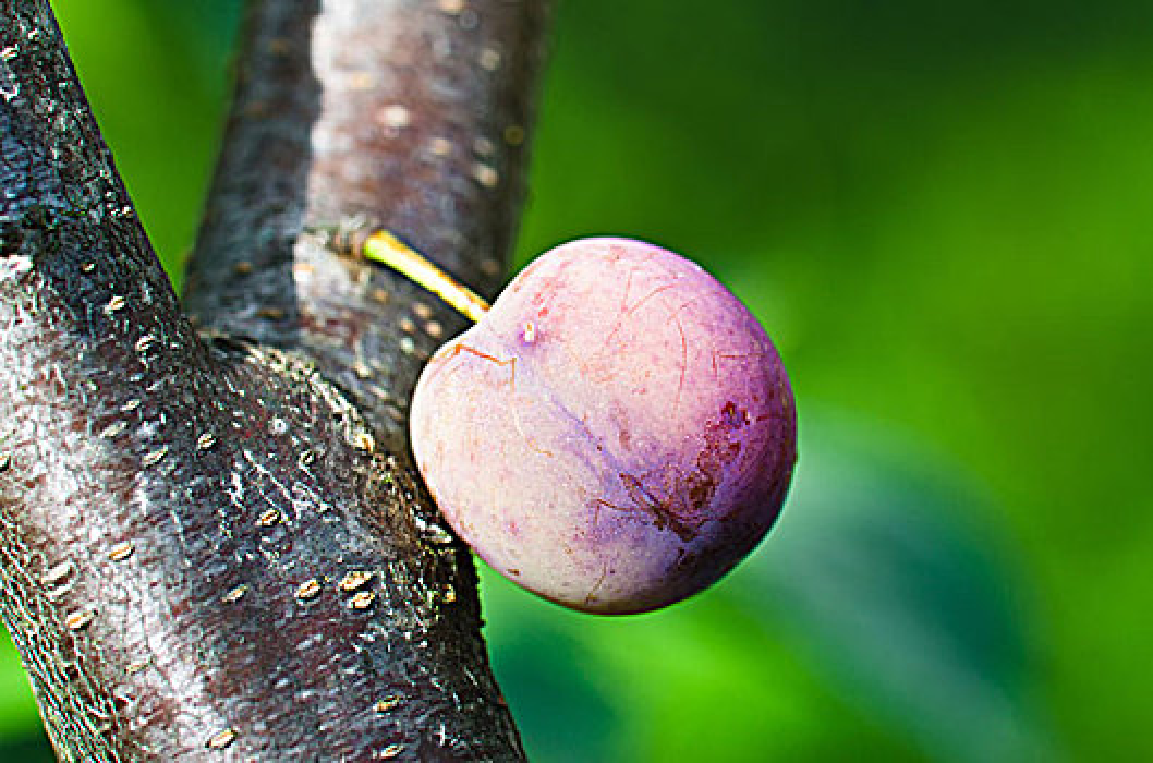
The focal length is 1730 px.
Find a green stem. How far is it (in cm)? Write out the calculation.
Pixel: (423, 273)
Endpoints: (367, 238), (484, 312)
Span in pixels = sqrt((484 - 367)^2 + (312 - 238)^2) = 138 px
Physical span: about 1.5 cm
Depth = focal length * physical span / span in pixels = 1730 * 1.5 / 138 = 18.8 cm
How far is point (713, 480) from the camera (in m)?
0.173
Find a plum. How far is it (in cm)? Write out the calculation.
Pixel: (607, 430)
Endpoints: (410, 426), (794, 430)
Span in pixels = sqrt((794 - 410)^2 + (430 - 426)^2) = 384 px
Physical span: about 3.8 cm
Depth = focal length * physical span / span in pixels = 1730 * 3.8 / 384 = 17.1 cm
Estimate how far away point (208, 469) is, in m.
0.157
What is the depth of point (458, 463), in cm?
16.9
